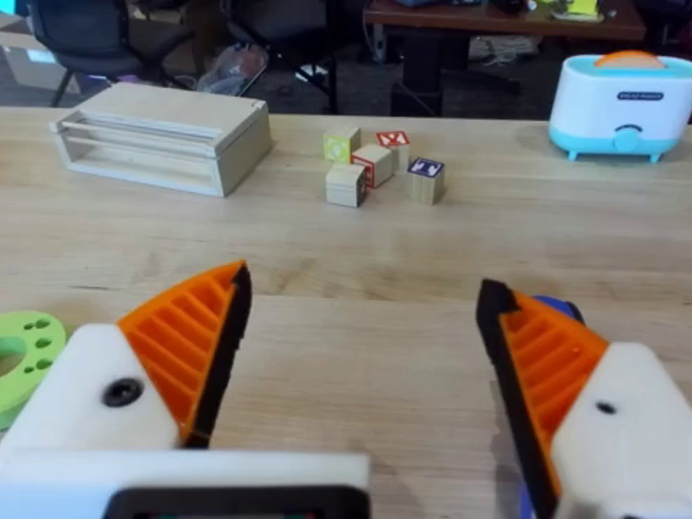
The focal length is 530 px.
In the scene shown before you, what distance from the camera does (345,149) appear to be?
0.54 metres

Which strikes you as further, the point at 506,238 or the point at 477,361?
the point at 506,238

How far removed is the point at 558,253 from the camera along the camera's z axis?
1.436 ft

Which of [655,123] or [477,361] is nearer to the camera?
[477,361]

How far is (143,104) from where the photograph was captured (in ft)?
1.81

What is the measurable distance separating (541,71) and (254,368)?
3.01m

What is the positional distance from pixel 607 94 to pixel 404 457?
0.40 meters

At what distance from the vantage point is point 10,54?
2.89 metres

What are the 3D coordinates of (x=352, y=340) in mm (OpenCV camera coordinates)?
(5, 57, 370)

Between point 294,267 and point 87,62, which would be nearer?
point 294,267

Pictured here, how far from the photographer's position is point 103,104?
55.5cm

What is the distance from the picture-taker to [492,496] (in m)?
0.28

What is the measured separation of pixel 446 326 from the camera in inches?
14.92

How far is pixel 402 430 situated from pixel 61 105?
9.928ft

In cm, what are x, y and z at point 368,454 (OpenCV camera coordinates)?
(1.3, 11.3, 30.6)

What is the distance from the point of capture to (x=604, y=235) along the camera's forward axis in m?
0.45

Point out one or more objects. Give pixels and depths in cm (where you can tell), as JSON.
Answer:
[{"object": "wooden box", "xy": [163, 137], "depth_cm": 52.6}, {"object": "blue screwdriver", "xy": [560, 307]}, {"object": "blue toaster", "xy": [627, 105], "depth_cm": 50.0}]

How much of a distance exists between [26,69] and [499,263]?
3293mm
